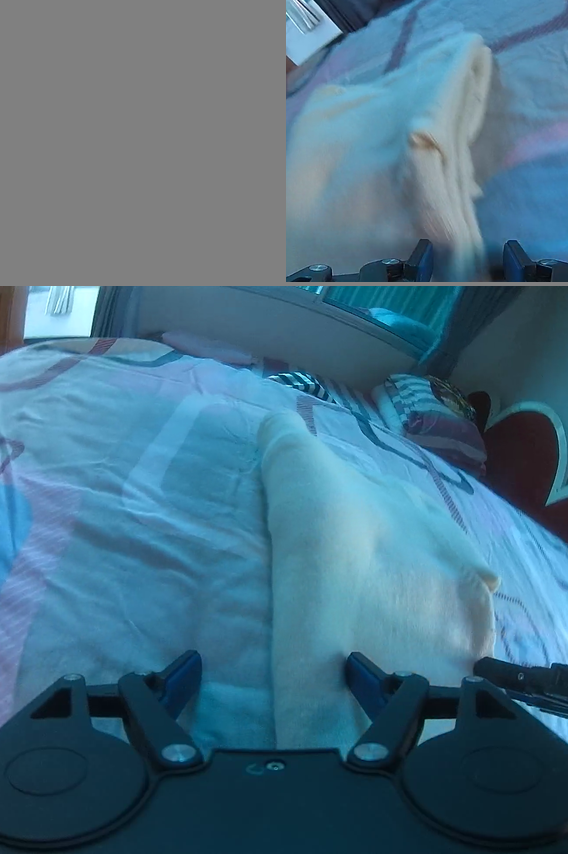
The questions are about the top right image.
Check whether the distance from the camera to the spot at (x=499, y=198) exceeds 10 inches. No.
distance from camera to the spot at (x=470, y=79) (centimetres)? About 23.2 centimetres.
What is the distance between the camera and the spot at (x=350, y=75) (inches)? About 18.2 inches.
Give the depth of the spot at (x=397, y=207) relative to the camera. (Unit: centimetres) About 18.4 centimetres.
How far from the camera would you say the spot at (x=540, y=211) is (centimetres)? About 16.6 centimetres.
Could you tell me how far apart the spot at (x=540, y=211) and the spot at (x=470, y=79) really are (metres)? About 0.109 metres.
